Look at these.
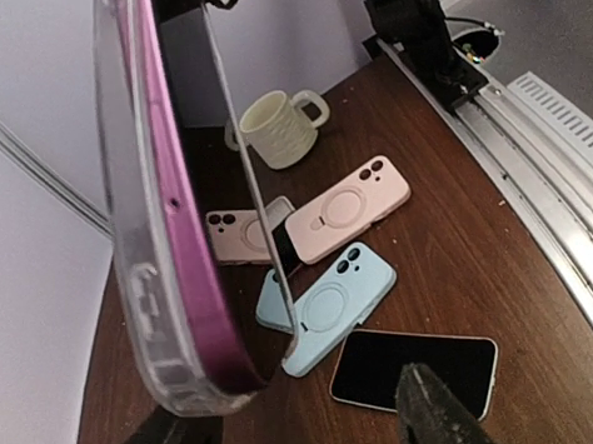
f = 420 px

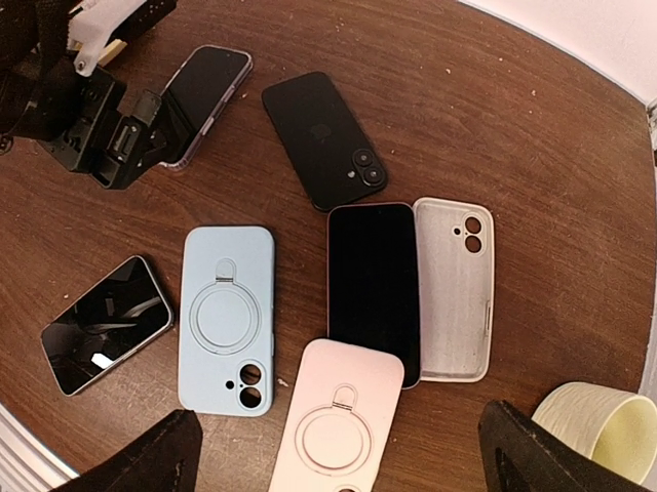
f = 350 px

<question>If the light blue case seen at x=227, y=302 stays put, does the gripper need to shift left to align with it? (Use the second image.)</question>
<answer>Yes</answer>
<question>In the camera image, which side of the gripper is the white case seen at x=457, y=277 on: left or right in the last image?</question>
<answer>Right</answer>
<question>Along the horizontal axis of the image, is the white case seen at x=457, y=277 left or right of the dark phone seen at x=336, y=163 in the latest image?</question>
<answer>Right</answer>
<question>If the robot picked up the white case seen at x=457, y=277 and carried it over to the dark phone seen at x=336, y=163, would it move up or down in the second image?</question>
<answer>Up</answer>
